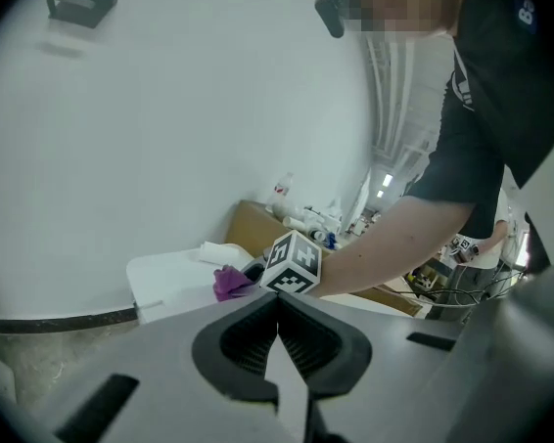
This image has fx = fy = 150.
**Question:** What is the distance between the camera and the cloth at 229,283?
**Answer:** Looks like 27.7 cm.

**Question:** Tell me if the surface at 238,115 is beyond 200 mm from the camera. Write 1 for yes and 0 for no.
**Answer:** 1

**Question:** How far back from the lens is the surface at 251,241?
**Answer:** Estimated at 62.6 cm.

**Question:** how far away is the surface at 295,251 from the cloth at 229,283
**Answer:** Straight line: 16.1 cm.

